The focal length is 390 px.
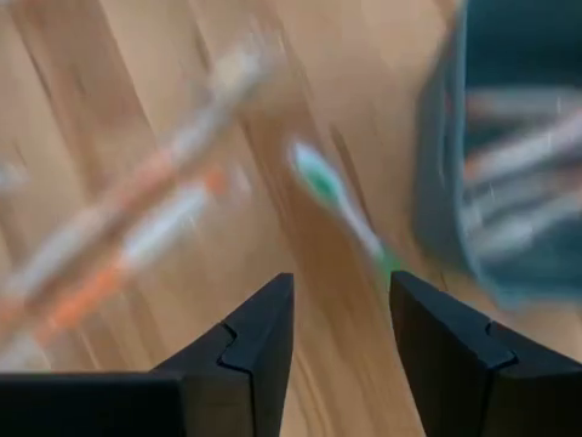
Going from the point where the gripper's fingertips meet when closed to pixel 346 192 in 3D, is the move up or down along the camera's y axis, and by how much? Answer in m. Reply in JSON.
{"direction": "up", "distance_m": 0.033}

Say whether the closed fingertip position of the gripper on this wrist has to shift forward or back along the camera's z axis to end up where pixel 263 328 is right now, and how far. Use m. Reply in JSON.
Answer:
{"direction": "back", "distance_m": 0.037}

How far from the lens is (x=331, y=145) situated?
0.216 m

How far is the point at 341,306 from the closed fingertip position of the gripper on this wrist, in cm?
10.4

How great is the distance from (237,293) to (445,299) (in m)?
0.138

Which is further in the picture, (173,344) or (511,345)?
(173,344)

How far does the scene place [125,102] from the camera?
0.213 metres

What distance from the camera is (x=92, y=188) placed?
207mm

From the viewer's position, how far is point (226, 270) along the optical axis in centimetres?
20.7

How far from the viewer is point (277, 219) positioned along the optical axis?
0.691 ft

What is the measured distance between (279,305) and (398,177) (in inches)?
6.00

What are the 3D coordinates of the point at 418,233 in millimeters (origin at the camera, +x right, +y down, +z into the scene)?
(66, 8, 200)

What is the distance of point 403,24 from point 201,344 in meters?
0.222

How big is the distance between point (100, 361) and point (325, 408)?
0.116 m

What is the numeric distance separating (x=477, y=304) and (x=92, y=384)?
21.7 cm

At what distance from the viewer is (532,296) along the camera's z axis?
0.534 feet

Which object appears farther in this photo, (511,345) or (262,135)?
(262,135)

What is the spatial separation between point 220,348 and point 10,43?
0.230 meters

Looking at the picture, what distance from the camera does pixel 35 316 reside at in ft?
0.656

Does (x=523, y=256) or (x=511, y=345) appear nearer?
(x=511, y=345)

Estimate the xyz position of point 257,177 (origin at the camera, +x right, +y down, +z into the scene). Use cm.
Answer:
(-1.8, -2.2, 21.2)

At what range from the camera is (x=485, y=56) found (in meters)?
0.205

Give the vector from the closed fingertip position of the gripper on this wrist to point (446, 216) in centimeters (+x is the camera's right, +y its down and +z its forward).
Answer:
(4.5, -1.9, 4.2)

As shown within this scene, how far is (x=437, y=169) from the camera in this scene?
0.165 metres

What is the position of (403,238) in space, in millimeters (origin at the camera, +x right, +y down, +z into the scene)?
(62, 11, 213)
